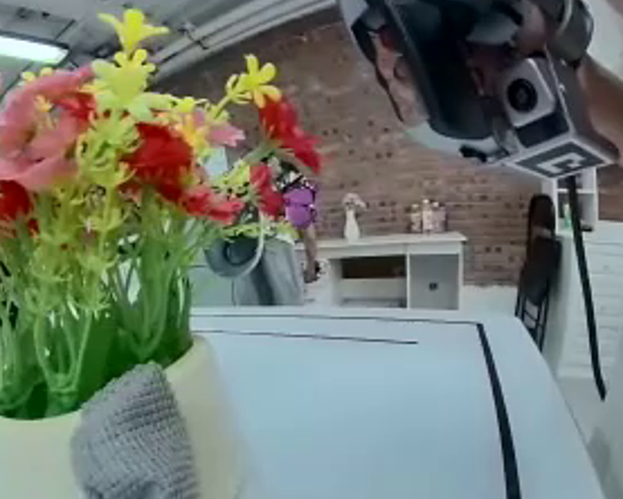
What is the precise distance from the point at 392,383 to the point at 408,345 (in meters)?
0.089

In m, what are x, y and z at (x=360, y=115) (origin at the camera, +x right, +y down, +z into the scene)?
(0.413, -1.027, 2.874)

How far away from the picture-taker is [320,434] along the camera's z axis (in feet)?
0.640

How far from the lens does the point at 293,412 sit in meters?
0.220

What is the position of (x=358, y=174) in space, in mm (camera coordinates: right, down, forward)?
(376, -587, 2940)

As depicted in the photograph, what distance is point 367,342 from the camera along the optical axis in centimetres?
35.7

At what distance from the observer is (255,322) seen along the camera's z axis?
0.462 meters

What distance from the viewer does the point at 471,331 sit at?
1.251 feet

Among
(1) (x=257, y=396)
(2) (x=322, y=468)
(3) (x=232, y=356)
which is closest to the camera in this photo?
(2) (x=322, y=468)

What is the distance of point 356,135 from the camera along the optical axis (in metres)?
2.907

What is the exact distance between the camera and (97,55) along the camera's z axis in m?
2.912

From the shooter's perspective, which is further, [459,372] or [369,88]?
[369,88]

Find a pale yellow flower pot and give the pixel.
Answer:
[23, 461]

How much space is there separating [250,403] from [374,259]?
103.54 inches

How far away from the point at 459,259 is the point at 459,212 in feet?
1.754

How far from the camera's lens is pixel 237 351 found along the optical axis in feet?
1.127

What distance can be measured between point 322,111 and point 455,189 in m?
1.149

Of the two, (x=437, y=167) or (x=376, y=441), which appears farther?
(x=437, y=167)
